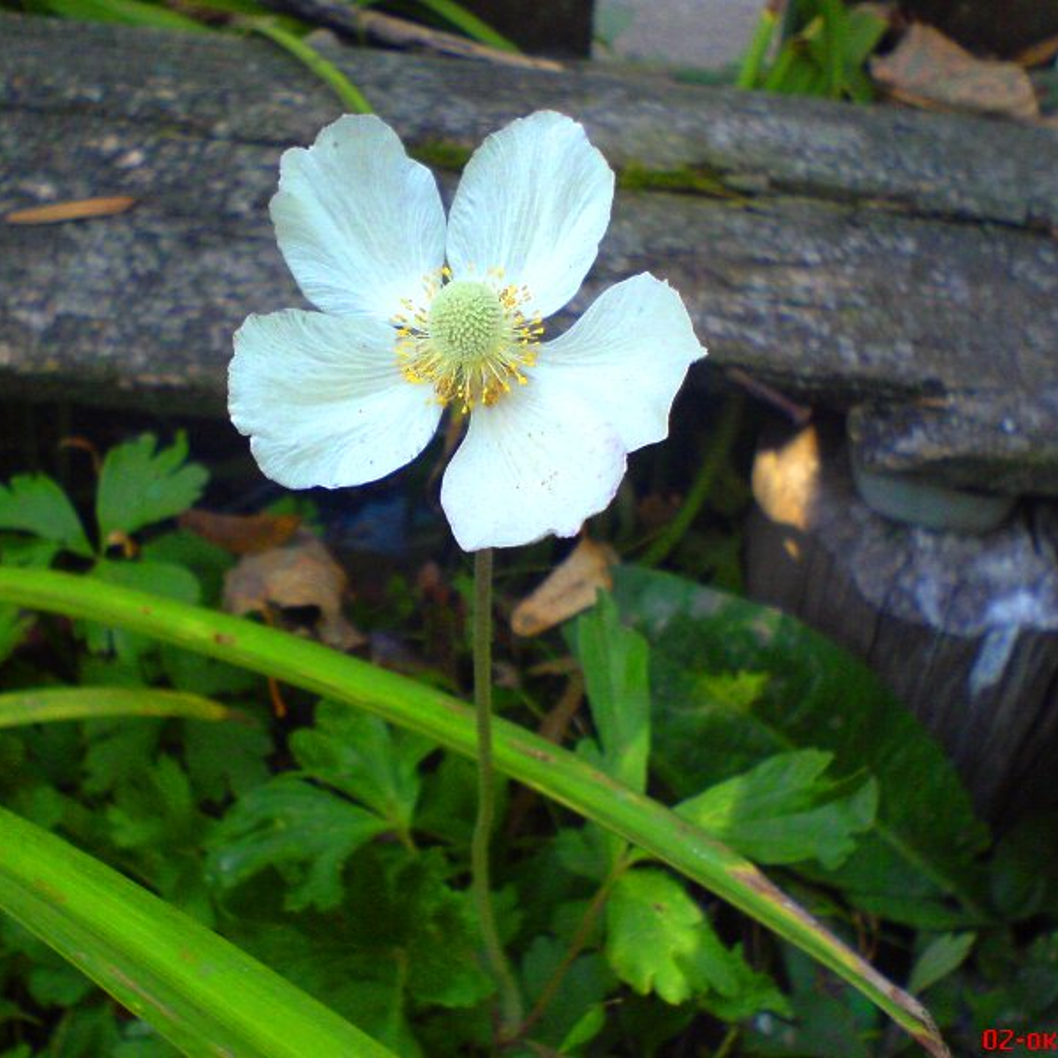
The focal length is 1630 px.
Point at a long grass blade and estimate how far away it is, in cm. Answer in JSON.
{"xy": [23, 713], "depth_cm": 28.2}
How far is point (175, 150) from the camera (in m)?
0.297
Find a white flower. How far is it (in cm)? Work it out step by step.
Location: (459, 330)
Edges: (279, 245), (667, 418)
Span in the image = √((667 − 279)² + (418 − 245)²) = 425 px
Real span ≈ 5.4 cm
Distance from the camera = focal length × real span ÷ span in the image = 1630 × 5.4 ÷ 425 = 20.7 cm
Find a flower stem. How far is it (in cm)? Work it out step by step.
Location: (489, 789)
Edges: (478, 552), (499, 1035)
Span in the image = √((499 − 478)² + (1035 − 552)²) = 483 px
Real span ≈ 6.6 cm
Distance from the camera = focal length × real span ÷ span in the image = 1630 × 6.6 ÷ 483 = 22.3 cm
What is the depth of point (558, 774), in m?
0.240
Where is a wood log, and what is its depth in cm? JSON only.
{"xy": [965, 616], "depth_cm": 29.3}
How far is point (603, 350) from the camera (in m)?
0.202
